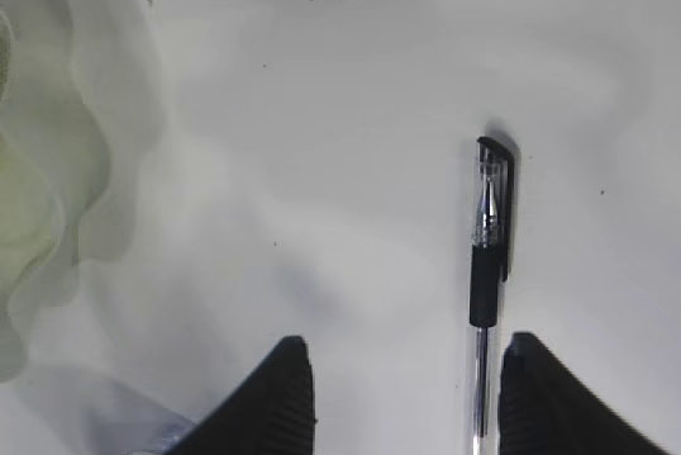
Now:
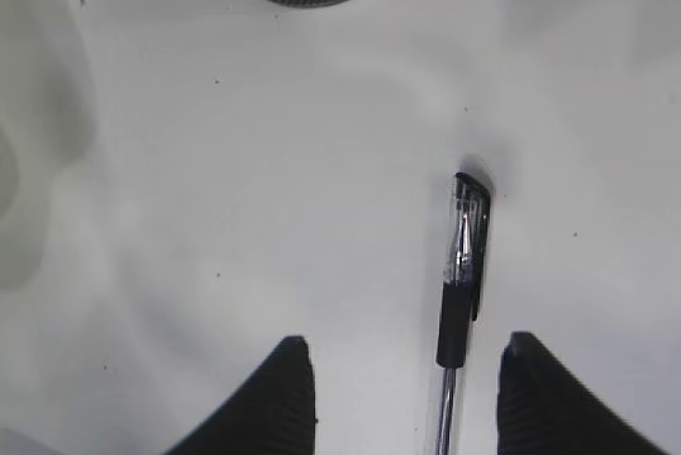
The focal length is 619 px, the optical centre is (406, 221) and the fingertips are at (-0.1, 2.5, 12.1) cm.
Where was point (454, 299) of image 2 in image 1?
[483, 261]
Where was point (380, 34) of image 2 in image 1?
[404, 8]
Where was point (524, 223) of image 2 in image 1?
[549, 184]
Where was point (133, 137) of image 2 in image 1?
[198, 122]
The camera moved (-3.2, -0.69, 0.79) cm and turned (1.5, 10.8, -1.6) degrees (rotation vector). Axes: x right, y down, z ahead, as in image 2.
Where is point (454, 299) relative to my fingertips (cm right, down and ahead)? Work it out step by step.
Match in image 1: (483, 261)
Lens distortion: small
Corrected for the turn = (483, 261) rotated by (-1.5, -10.8, 1.6) degrees = (365, 278)
Shift in x = 365 − 454 = -89 px
Pixels from centre = 365 − 406 = -41 px
Depth = (focal length × move right − pixels from centre × move ahead) / shift = (619 × (-3.2) − (-41) × 0.79) / (-89) = (-1980.8 − (-32.39)) / (-89) = -1948.41 / (-89) = 21.9 cm
Right of the camera = (x − centre x) × depth / focal length = (454 − 406) × 21.9 / 619 = 1.7 cm
Down from the camera = (y − centre y) × depth / focal length = (299 − 221) × 21.9 / 619 = 2.8 cm
From the fingertips = (right, down, depth) − fingertips = (1.7, 2.8, 21.9) − (-0.1, 2.5, 12.1) = (1.8, 0.3, 9.8) cm
Is that point where the fingertips would close? no
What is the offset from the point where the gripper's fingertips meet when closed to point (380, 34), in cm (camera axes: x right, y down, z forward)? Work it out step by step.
Match in image 1: (404, 8)
Lens distortion: small
Corrected for the turn = (404, 8) rotated by (-1.5, -10.8, 1.6) degrees = (292, 21)
Shift in x = 292 − 380 = -88 px
Pixels from centre = 292 − 406 = -114 px
Depth = (focal length × move right − pixels from centre × move ahead) / shift = (619 × (-3.2) − (-114) × 0.79) / (-88) = (-1980.8 − (-90.06)) / (-88) = -1890.74 / (-88) = 21.5 cm
Right of the camera = (x − centre x) × depth / focal length = (380 − 406) × 21.5 / 619 = -0.9 cm
Down from the camera = (y − centre y) × depth / focal length = (34 − 221) × 21.5 / 619 = -6.5 cm
From the fingertips = (right, down, depth) − fingertips = (-0.9, -6.5, 21.5) − (-0.1, 2.5, 12.1) = (-0.8, -9.0, 9.4) cm
Is that point where the fingertips would close? no
